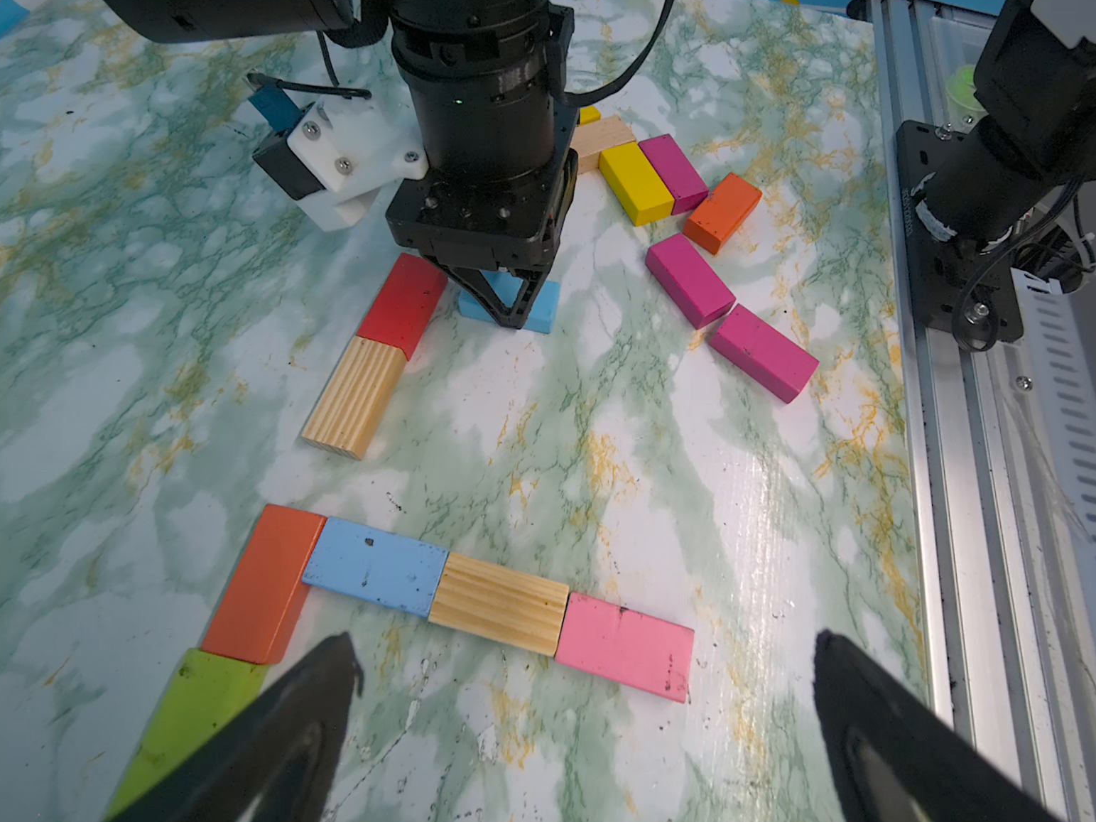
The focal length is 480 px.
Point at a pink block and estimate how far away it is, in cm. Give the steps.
Position in the image: (616, 643)
Edge pixels: (562, 626), (689, 667)
Size in the image = sqrt((689 - 562)**2 + (667 - 626)**2) = 133 px
Actual size ~ 5.9 cm
Distance = focal length * actual size / size in the image = 480 * 5.9 / 133 = 21.3 cm
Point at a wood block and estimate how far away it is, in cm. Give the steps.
Position in the image: (493, 602)
Edge pixels: (438, 586), (562, 621)
Size in the image = sqrt((562 - 438)**2 + (621 - 586)**2) = 129 px
Actual size ~ 5.9 cm
Distance = focal length * actual size / size in the image = 480 * 5.9 / 129 = 22.0 cm
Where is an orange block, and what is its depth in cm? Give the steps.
Position in the image: (266, 592)
Edge pixels: (235, 572), (304, 599)
Size in the image = sqrt((304 - 235)**2 + (599 - 572)**2) = 74 px
Actual size ~ 3.3 cm
Distance = focal length * actual size / size in the image = 480 * 3.3 / 74 = 21.4 cm
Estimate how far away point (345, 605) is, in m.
0.226
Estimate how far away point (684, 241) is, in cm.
32.0
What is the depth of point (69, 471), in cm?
24.0
